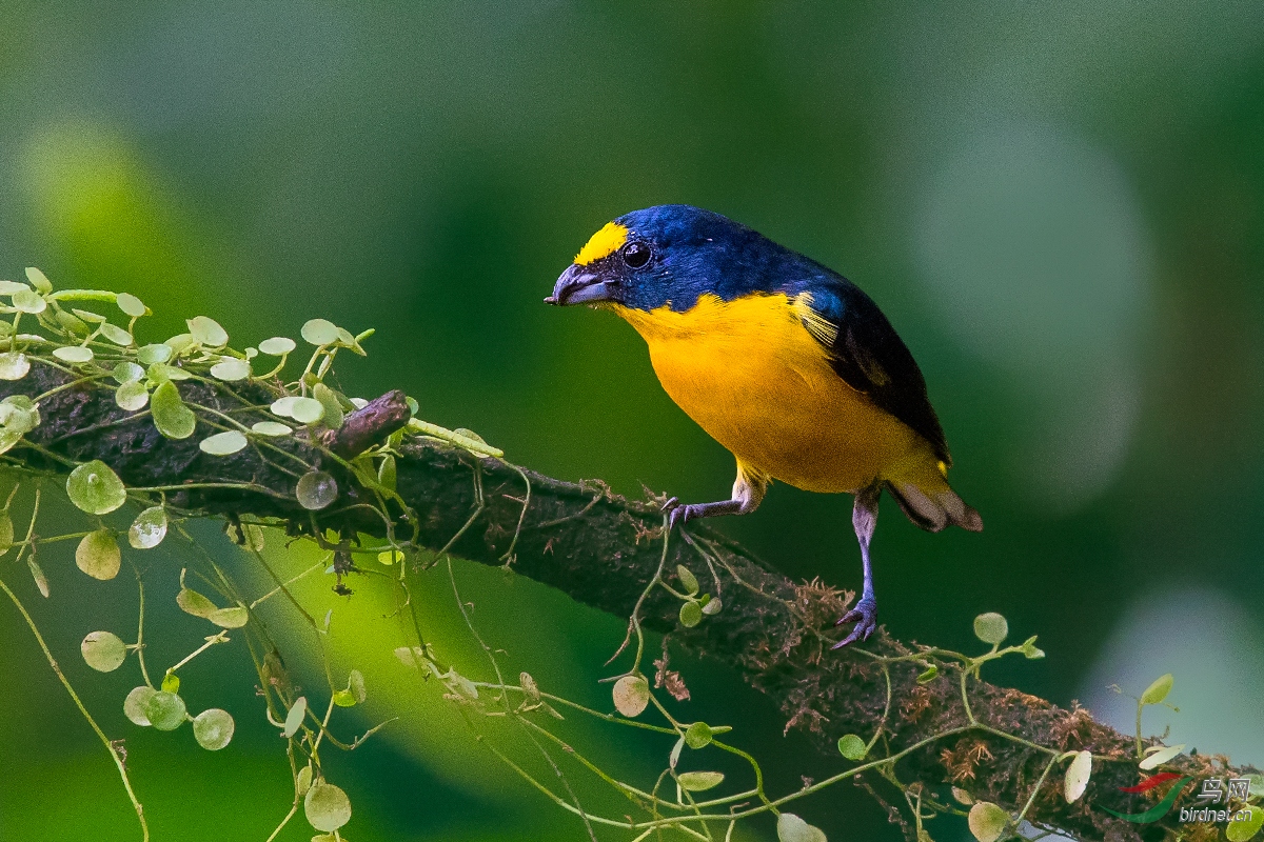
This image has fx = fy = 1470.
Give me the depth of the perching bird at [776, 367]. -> ~11.2 inches
